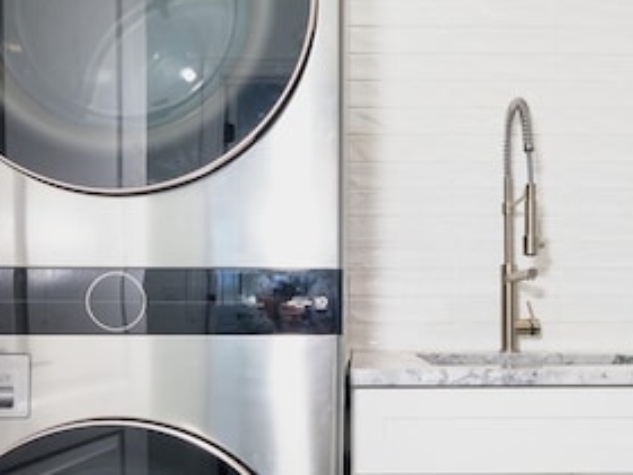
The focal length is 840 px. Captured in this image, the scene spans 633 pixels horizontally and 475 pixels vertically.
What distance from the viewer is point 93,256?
139cm

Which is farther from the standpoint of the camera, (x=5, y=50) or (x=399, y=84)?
(x=399, y=84)

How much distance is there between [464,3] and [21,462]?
1.49 metres

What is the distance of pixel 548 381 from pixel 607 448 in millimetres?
165

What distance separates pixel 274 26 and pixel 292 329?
0.49 meters

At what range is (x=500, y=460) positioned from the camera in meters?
1.50

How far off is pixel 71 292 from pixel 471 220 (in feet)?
3.55

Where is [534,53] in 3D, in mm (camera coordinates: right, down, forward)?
(559, -469, 2143)

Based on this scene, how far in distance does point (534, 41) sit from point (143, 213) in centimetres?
121

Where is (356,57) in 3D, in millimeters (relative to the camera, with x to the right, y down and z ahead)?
(103, -451, 2150)

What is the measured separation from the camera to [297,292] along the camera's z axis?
1.37 m

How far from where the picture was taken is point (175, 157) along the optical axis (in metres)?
1.38

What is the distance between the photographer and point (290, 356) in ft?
4.49

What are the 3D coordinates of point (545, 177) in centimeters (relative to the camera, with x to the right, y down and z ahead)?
(59, -15, 213)

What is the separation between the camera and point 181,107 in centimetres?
139

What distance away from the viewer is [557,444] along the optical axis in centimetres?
150

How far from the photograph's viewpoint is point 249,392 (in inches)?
53.7

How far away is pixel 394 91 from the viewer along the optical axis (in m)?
2.15

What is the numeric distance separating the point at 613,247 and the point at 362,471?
1.00m

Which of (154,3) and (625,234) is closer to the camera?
(154,3)

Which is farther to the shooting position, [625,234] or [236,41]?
[625,234]
